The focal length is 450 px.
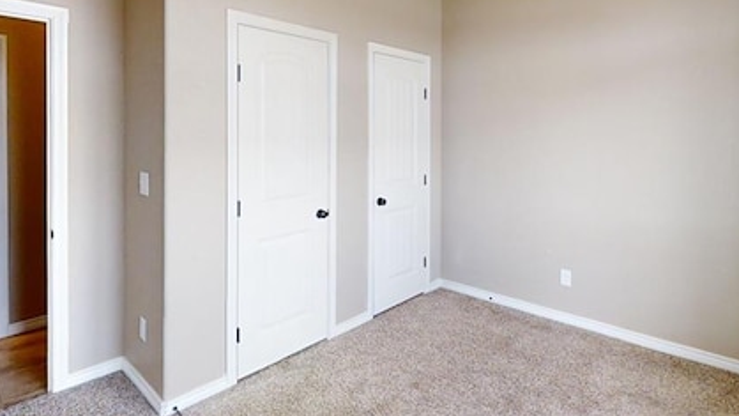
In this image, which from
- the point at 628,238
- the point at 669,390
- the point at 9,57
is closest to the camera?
the point at 669,390

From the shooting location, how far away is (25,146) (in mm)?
3687

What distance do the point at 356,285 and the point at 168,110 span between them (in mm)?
1784

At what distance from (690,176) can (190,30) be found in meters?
3.04

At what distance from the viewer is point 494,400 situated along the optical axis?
2.48 m

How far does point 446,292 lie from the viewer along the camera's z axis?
164 inches

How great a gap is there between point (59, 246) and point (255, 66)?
1.46 m

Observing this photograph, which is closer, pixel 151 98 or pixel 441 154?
pixel 151 98

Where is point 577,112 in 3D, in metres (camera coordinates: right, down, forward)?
(1.55, -0.71, 3.11)

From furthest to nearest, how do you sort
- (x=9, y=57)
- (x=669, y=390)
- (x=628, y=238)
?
1. (x=9, y=57)
2. (x=628, y=238)
3. (x=669, y=390)

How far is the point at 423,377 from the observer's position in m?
2.78

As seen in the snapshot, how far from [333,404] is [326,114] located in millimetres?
1810

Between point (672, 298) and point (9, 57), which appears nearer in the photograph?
point (672, 298)

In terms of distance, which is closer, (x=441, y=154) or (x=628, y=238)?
(x=628, y=238)

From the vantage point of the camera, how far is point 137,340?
116 inches

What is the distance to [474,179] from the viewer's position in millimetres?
3914

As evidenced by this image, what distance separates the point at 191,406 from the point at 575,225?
8.76ft

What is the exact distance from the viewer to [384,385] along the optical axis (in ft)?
8.97

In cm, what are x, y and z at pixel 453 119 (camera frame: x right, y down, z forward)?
(78, -81, 401)

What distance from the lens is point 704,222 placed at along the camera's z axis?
2.54 metres

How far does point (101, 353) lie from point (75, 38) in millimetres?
1828

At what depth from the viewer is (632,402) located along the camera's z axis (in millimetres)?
2321

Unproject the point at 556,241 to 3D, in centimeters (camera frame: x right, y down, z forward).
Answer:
(147, 26, 337)
